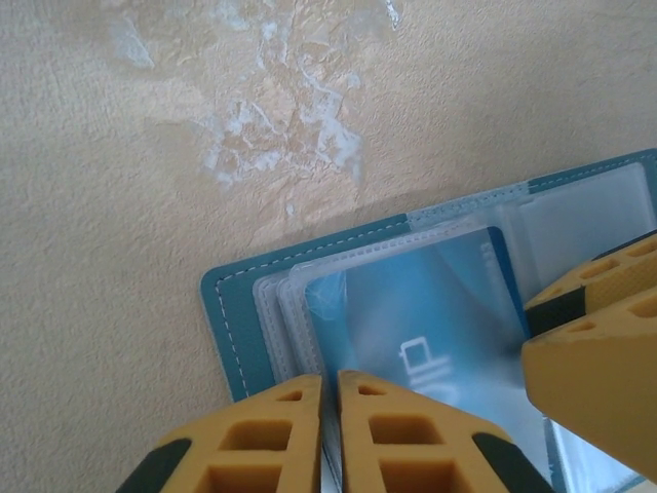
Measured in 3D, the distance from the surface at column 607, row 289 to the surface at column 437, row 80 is 0.074 m.
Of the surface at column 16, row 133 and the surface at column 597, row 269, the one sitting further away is the surface at column 597, row 269.
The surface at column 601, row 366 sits 0.076 m from the camera.
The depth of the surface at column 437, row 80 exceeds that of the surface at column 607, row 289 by 0.020 m.
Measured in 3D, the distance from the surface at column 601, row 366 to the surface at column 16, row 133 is 0.125 m.
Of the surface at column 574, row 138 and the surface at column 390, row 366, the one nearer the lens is the surface at column 390, row 366.
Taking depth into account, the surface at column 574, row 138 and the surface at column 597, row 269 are 0.056 m apart.
